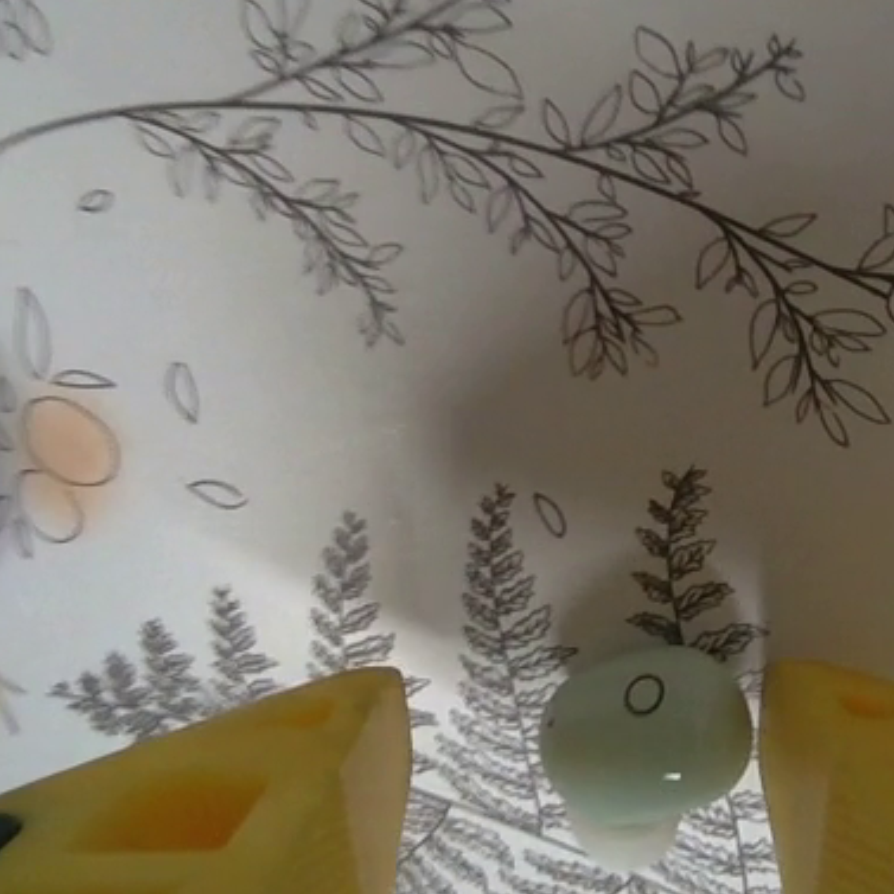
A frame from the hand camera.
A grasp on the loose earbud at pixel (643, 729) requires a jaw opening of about 0.8 in.
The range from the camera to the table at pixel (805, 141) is 3.2 in.
